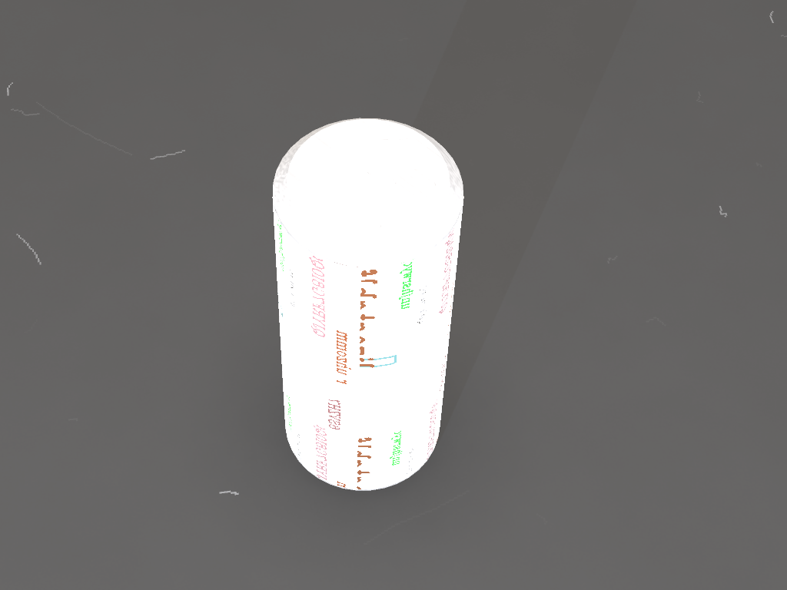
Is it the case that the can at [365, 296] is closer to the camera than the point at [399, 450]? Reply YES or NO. YES.
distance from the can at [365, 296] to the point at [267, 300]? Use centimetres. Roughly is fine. My estimate is 14 centimetres.
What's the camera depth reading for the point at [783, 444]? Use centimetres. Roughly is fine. The depth is 53 centimetres.
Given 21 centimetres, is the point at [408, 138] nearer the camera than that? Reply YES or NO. NO.
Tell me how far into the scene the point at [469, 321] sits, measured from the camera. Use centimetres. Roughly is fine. Close to 56 centimetres.
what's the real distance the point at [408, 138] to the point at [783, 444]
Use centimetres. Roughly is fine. Estimated: 19 centimetres.
